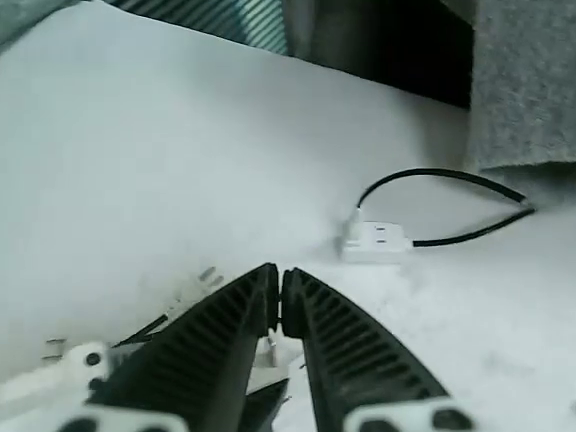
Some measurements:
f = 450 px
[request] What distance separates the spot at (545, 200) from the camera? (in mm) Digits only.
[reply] 395
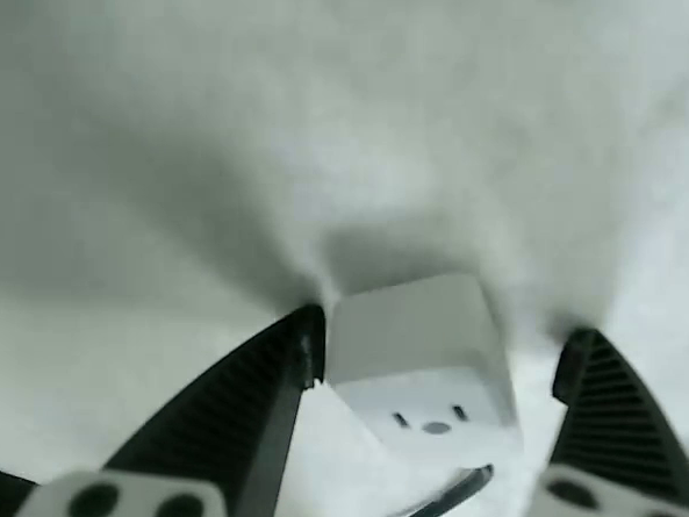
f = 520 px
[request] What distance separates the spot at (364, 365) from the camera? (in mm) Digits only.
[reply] 113
